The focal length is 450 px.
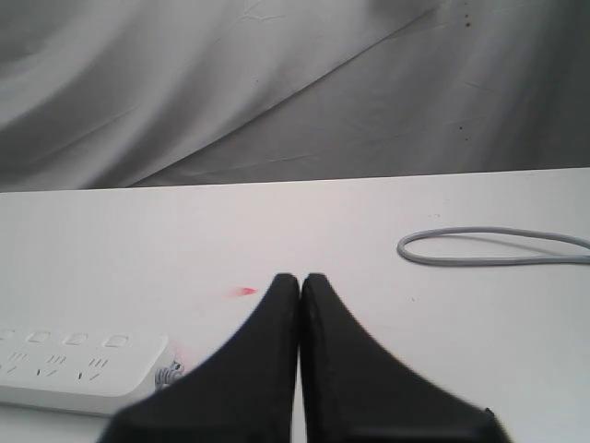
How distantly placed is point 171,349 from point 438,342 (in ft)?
0.740

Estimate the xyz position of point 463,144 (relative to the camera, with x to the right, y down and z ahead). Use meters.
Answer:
(0.402, -0.142, 1.090)

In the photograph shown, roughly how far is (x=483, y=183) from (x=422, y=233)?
149 millimetres

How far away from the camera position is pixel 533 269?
43.4 centimetres

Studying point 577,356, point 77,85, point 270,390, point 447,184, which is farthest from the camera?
point 77,85

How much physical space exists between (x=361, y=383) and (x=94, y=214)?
72.2cm

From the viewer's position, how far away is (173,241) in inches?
23.51

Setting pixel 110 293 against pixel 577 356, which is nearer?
pixel 577 356

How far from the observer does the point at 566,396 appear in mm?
311

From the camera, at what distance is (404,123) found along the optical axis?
1.091 meters

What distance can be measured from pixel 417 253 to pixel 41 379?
1.184 feet

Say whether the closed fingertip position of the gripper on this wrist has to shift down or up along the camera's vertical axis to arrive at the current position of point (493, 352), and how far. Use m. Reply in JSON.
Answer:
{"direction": "down", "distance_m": 0.081}

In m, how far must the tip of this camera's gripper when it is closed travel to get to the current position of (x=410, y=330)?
0.293

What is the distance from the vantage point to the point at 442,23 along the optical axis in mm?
982

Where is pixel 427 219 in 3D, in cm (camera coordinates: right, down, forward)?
(15.8, 1.8, 54.3)

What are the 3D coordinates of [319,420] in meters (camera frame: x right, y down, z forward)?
(0.004, 0.031, 0.066)

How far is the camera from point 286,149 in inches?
45.73

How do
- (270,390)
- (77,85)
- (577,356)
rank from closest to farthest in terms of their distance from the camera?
(270,390)
(577,356)
(77,85)

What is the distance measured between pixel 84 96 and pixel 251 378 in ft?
4.083

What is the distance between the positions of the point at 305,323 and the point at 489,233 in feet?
1.479

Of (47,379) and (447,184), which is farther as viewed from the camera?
(447,184)

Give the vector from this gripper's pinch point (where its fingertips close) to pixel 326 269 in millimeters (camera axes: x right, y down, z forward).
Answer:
(33, 37, 364)

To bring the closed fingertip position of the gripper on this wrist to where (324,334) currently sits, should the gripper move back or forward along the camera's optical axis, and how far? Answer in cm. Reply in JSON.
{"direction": "back", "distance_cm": 3.6}

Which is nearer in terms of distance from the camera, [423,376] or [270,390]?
[270,390]

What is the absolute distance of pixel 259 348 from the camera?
0.257 feet

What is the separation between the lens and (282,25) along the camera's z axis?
1018 mm

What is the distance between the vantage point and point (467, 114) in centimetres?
105.8
